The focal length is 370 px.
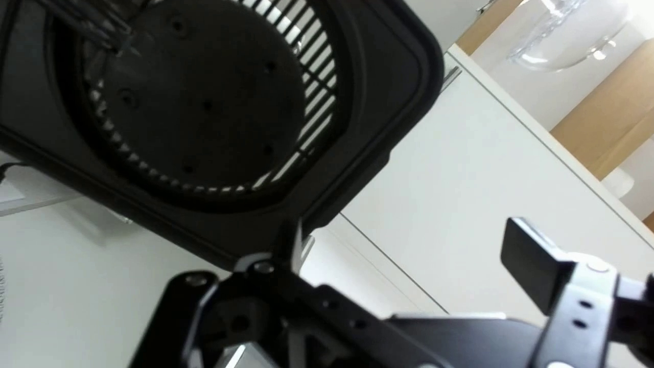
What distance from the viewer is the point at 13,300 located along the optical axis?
0.618m

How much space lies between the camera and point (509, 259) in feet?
0.502

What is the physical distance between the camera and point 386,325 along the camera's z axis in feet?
0.268

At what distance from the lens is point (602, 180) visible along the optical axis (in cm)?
76.8

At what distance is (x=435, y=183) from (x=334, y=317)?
722mm

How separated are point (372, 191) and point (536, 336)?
715 millimetres

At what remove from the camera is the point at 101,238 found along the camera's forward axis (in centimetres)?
81.6

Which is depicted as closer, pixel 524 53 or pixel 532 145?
pixel 532 145

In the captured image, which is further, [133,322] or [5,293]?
[133,322]

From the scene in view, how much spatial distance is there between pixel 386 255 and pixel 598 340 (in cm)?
79.4

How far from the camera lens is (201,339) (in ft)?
0.303

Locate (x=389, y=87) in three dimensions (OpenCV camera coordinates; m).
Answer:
(0.029, -0.047, 0.181)

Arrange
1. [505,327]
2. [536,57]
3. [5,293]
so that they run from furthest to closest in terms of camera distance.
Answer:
[536,57], [5,293], [505,327]

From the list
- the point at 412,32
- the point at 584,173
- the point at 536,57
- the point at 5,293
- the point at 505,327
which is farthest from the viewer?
the point at 536,57

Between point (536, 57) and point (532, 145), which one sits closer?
point (532, 145)

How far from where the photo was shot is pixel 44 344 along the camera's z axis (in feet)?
2.002

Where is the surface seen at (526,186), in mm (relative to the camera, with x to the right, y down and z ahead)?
(386, 2, 736)

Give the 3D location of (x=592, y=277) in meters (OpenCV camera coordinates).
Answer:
(0.076, 0.027, 0.109)

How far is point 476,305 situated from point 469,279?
0.238 ft

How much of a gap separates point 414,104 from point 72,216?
33.90 inches

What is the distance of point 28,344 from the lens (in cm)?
59.6

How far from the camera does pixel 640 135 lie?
76.1 cm

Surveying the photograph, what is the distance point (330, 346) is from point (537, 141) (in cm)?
74.0
